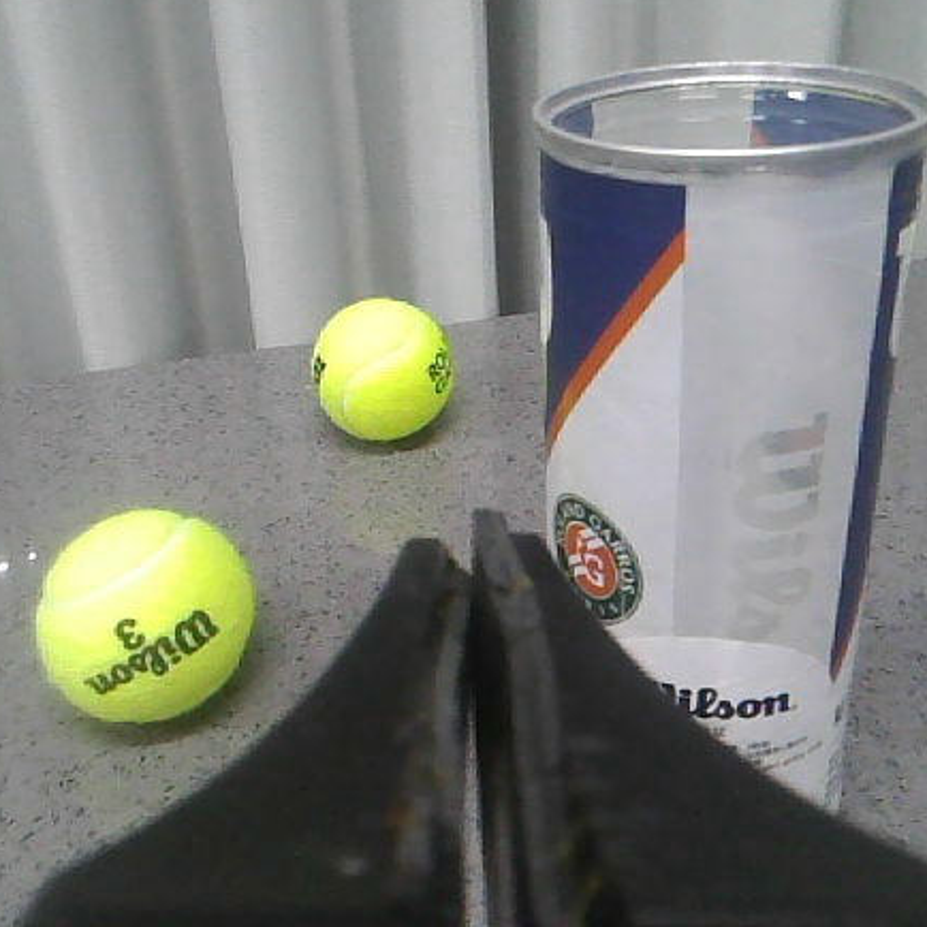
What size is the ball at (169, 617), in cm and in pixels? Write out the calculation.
True size: about 6.5 cm
Opposite edges: (37, 617), (253, 617)
Size in pixels = 253 - 37 = 216 px
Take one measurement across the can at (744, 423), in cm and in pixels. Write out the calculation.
True size: about 6.6 cm
Opposite edges: (548, 396), (881, 443)
Size in pixels = sqrt((881 - 548)^2 + (443 - 396)^2) = 336 px
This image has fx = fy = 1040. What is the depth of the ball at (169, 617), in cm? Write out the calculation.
Distance = focal length * true size / size in pixels = 1040 * 6.5 / 216 = 31.3 cm
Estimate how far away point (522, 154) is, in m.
0.61
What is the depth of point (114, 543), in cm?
32.9
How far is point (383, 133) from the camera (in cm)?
59.8
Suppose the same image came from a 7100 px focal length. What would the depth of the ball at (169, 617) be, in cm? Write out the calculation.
Distance = focal length * true size / size in pixels = 7100 * 6.5 / 216 = 213.7 cm
